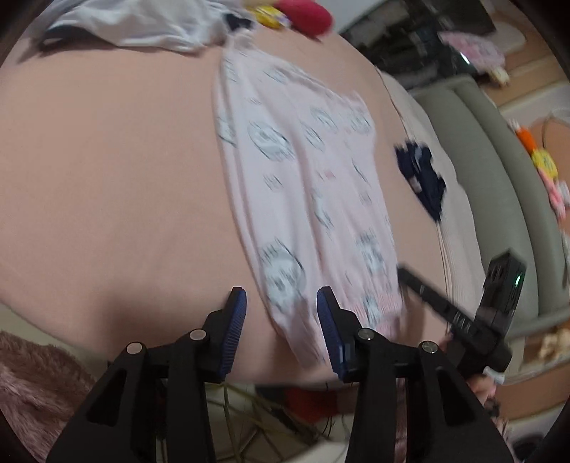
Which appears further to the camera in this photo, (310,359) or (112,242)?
(310,359)

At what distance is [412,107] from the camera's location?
2.250 ft

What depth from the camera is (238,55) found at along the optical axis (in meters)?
0.173

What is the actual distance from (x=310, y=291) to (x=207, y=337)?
0.087 meters

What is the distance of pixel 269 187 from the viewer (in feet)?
0.498

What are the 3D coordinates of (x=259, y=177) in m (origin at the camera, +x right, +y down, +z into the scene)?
(-0.015, -0.041, 0.149)

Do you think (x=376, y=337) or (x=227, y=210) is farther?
(x=227, y=210)

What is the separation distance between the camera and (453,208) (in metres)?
0.541

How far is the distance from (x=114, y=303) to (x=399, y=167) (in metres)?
0.465

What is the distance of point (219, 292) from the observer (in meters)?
0.120

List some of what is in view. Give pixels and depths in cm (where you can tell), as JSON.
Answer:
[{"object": "fuzzy pink blanket", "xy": [32, 373]}, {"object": "pale pink garment", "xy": [303, 185], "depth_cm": 17.2}, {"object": "pink bed sheet", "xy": [106, 177], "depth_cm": 9.1}]

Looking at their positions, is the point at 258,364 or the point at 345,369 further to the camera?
the point at 258,364

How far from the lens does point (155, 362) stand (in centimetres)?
6.0

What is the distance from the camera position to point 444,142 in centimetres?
81.8

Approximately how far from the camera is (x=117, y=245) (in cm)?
9.0

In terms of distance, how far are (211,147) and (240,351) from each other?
13.4cm

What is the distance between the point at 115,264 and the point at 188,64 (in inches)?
6.90

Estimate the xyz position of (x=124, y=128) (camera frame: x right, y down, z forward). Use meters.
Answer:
(-0.099, -0.068, 0.100)
